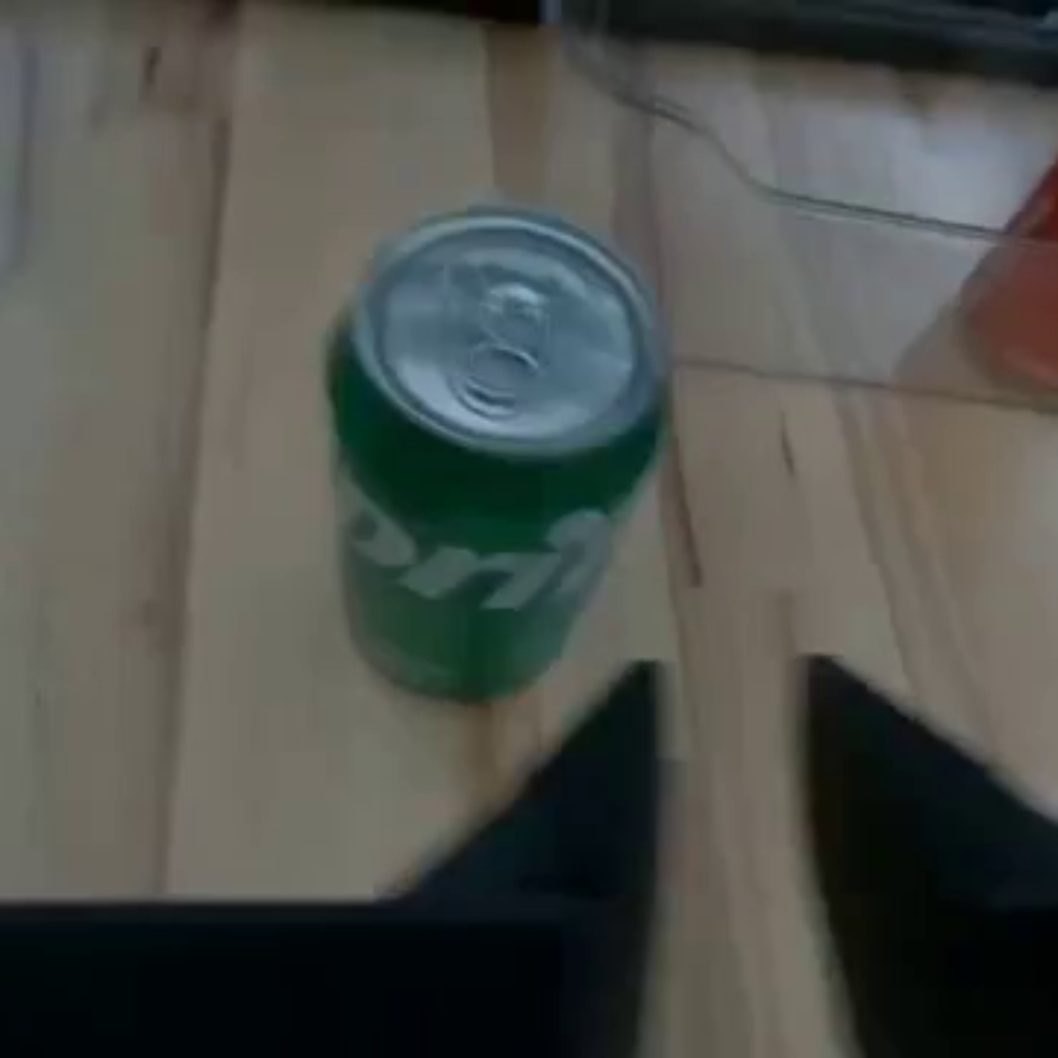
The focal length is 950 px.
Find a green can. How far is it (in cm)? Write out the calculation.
Location: (495, 357)
Edges: (336, 454), (653, 454)
Size in the image = 653 − 336 = 317 px
Physical size ≈ 5.8 cm
Distance from the camera = focal length × physical size / size in the image = 950 × 5.8 / 317 = 17.4 cm
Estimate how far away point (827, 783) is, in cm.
8.0
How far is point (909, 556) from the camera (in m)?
0.313
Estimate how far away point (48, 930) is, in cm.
3.4
